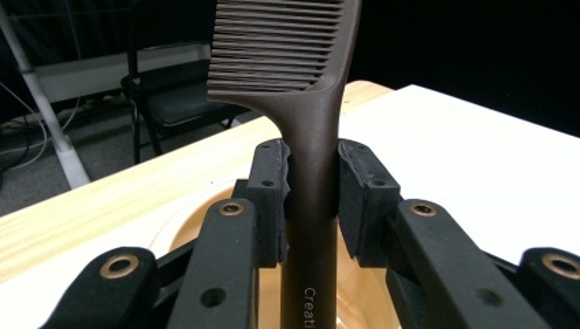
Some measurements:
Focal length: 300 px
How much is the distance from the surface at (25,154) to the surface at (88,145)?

approximately 0.25 metres

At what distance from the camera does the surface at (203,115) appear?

approximately 0.89 metres

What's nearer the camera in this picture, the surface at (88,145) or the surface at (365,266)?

the surface at (365,266)

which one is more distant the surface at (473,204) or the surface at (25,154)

the surface at (25,154)

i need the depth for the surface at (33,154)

approximately 1.35 metres

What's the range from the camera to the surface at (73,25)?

approximately 1.38 metres

